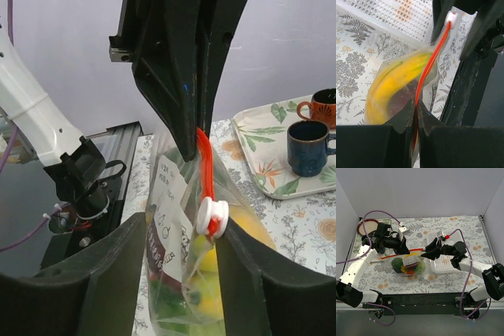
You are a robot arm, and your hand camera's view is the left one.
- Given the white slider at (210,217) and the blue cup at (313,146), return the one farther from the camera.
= blue cup
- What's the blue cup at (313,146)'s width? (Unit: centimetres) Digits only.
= 8.5
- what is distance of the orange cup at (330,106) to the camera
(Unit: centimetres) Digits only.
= 53.9
